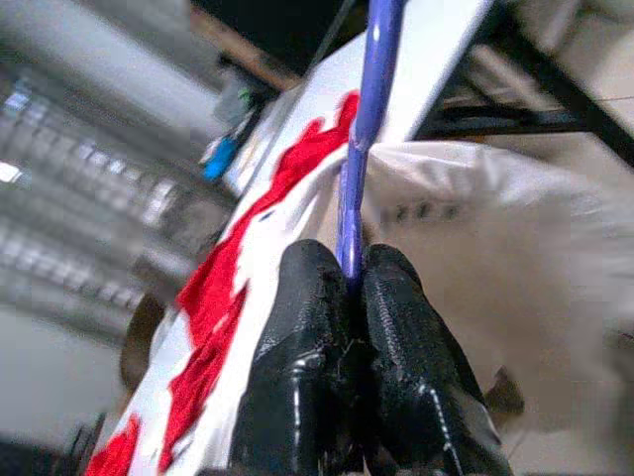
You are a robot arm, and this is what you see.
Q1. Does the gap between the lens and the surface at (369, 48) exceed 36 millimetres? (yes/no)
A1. yes

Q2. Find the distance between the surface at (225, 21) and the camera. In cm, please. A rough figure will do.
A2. 102 centimetres

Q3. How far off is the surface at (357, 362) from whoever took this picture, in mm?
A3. 62 millimetres

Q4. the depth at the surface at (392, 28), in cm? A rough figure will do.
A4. 7 centimetres

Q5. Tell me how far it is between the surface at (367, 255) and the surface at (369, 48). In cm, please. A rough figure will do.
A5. 4 centimetres

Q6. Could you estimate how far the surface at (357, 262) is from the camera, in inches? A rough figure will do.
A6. 3 inches

